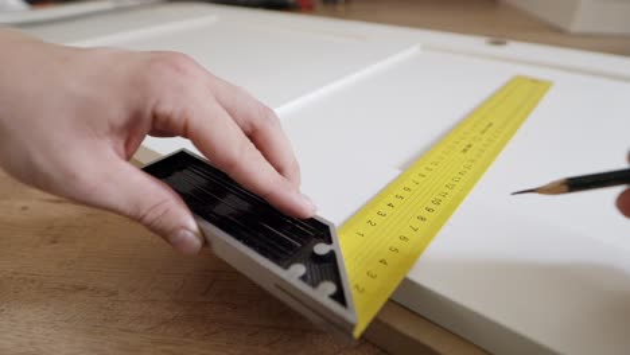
How far does the camera sit from the yellow metal ruler seen at 427,198? (Unit: cm) Number only.

28.0

check: width of the yellow metal ruler seen at 427,198 < 2 cm?

No.

